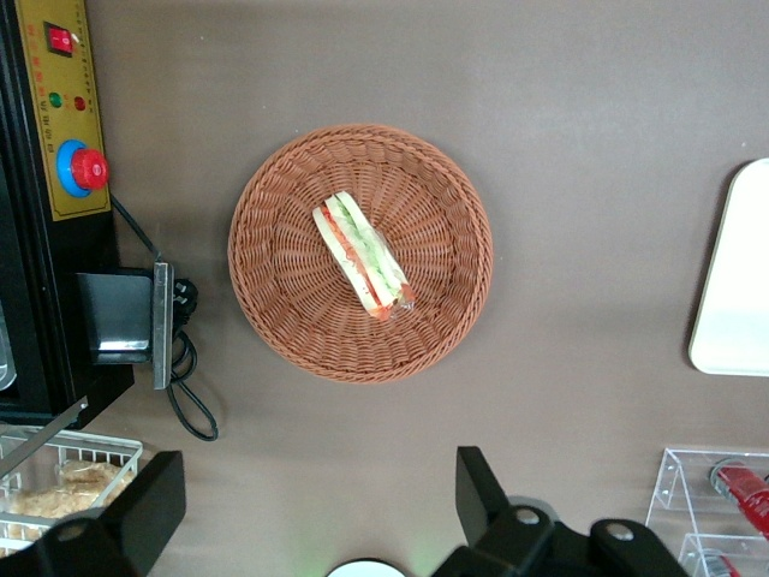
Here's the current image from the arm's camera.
Suppose the robot's fingers can barely span the sandwich. Would they span the basket at column 297, row 299?
A: no B: yes
Answer: A
In a largest-first ranking, would it be wrong to place the sandwich ahead of the basket at column 297, row 299?
A: no B: yes
Answer: B
